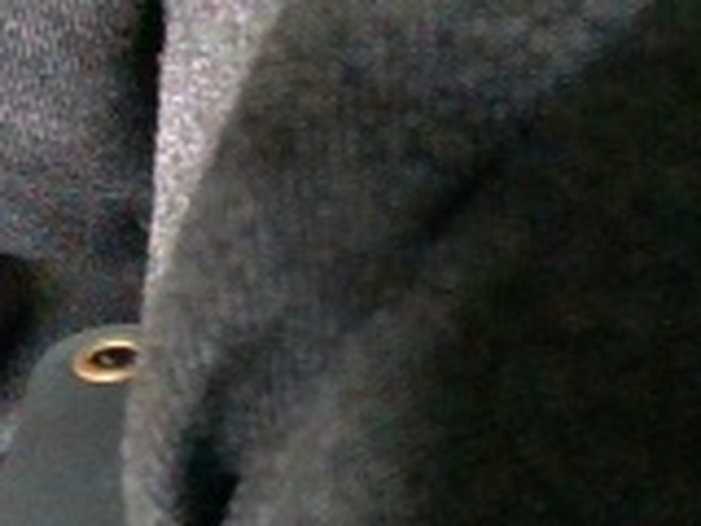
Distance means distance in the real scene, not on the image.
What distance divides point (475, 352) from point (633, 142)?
16mm

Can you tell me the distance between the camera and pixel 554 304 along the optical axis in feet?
0.184

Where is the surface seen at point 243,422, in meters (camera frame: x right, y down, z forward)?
(-0.007, 0.011, 0.068)

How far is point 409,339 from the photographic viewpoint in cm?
6.0

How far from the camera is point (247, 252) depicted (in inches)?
2.53

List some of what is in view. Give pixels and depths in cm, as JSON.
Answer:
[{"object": "grey garment", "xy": [694, 234], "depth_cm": 5.3}]

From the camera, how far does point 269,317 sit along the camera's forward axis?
0.065 meters

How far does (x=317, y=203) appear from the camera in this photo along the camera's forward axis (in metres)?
0.062

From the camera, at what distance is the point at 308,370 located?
65 mm

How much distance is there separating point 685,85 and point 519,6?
0.035 feet

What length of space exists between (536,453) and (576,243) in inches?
0.51

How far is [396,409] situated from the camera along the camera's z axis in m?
0.060

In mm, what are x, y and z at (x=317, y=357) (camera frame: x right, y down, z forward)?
(-2, 6, 65)

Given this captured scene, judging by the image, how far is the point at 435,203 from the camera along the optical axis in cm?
6.0
